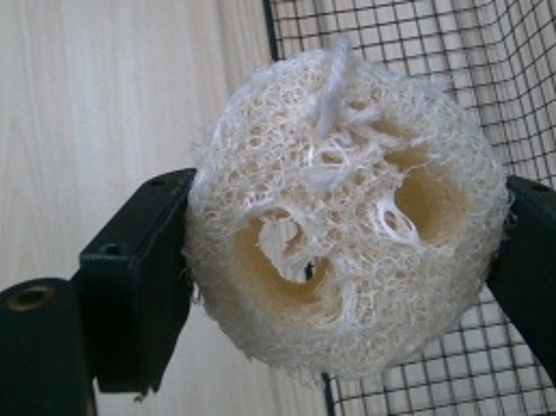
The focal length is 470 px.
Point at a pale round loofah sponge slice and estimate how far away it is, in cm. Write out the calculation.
Pixel: (348, 210)
Opposite edges: (273, 362), (408, 80)
Size in the image = sqrt((408 - 273)^2 + (362 - 80)^2) = 313 px
Real size: about 5.0 cm
Depth = focal length * real size / size in the image = 470 * 5.0 / 313 = 7.5 cm
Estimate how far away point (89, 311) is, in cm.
6.6
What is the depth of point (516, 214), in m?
0.08
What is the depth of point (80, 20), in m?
0.31
